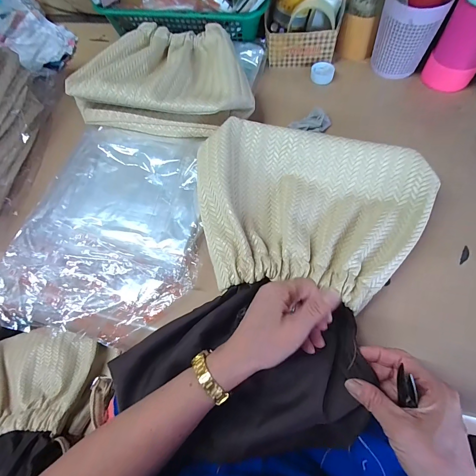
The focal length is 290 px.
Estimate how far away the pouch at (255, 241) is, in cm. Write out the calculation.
Edge pixels: (316, 134), (218, 462)
Actual size ≈ 41.8 cm
Size in pixels = √((316 - 218)² + (462 - 134)²) = 342 px
Distance = focal length × actual size / size in pixels = 290 × 41.8 / 342 = 35.4 cm
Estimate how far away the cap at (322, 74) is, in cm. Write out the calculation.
Edge pixels: (310, 73), (334, 73)
Actual size ≈ 4.6 cm
Size in pixels = 334 - 310 = 24 px
Distance = focal length × actual size / size in pixels = 290 × 4.6 / 24 = 55.6 cm
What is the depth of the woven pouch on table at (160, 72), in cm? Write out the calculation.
Edge pixels: (64, 82), (249, 84)
Actual size ≈ 32.2 cm
Size in pixels = √((249 - 64)² + (84 - 82)²) = 185 px
Distance = focal length × actual size / size in pixels = 290 × 32.2 / 185 = 50.5 cm
